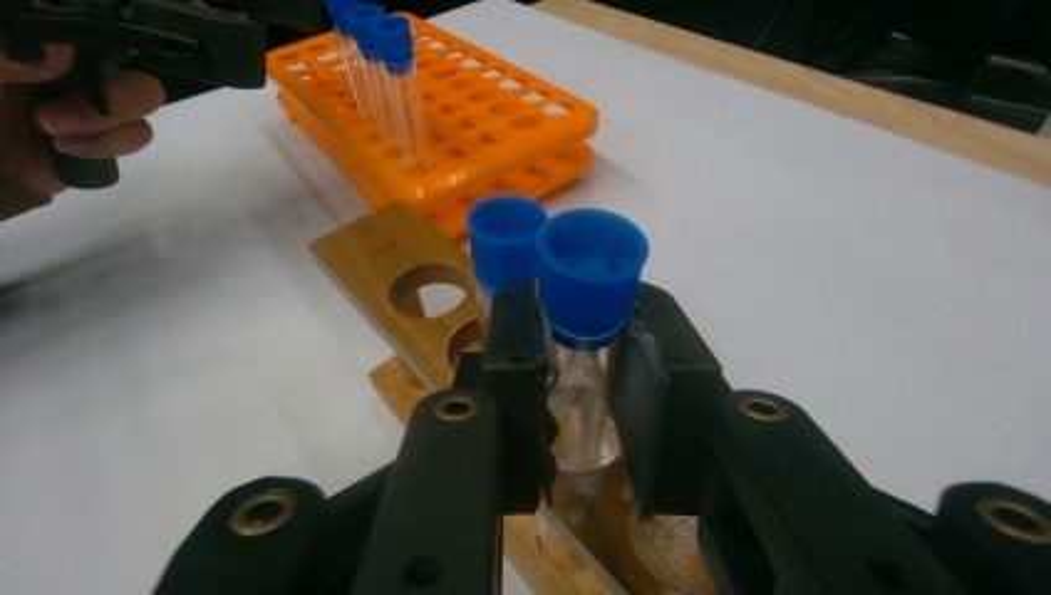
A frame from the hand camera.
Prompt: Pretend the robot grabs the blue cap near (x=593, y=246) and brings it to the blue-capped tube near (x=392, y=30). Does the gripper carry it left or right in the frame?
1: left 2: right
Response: 1: left

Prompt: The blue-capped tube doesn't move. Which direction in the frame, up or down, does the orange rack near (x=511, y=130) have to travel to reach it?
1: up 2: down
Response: 1: up

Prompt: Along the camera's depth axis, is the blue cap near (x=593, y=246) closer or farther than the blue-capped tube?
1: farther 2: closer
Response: 2: closer

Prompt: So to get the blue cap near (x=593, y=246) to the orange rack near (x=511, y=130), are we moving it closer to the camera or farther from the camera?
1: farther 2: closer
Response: 1: farther

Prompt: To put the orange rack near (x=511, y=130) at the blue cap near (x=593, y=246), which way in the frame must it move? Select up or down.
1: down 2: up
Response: 1: down

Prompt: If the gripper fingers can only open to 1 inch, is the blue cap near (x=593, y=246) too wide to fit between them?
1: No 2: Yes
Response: 1: No

